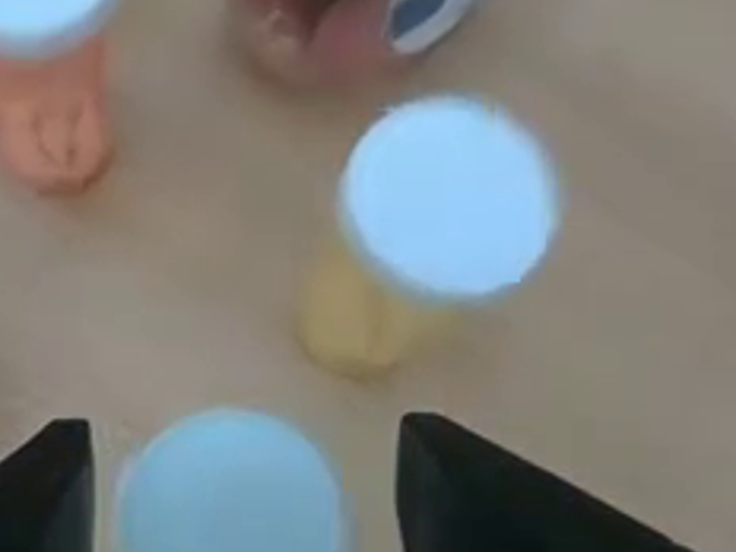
**Question:** What depth would a depth sensor at the camera report for the white-capped bottle at (230, 521)?
(1) 6 cm (2) 11 cm
**Answer:** 2

**Question:** camera to point (233, 420) distance pls
(1) 6 cm (2) 12 cm (3) 3 cm
**Answer:** 2

**Question:** I need to know: is point (724, 112) over 42 cm from the camera?
(1) No (2) Yes
**Answer:** 1

**Question:** What distance is point (585, 375) from the camera at?
(1) 4 cm (2) 19 cm (3) 2 cm (4) 9 cm
**Answer:** 2

**Question:** Tell me the distance between the camera and point (455, 93).
(1) 3 cm (2) 10 cm (3) 21 cm (4) 5 cm
**Answer:** 3

**Question:** Does the gap between the lens and point (153, 77) exceed 50 cm?
(1) Yes (2) No
**Answer:** 2

**Question:** Could you estimate how far point (398, 103) is from the camera?
(1) 20 cm (2) 34 cm
**Answer:** 1

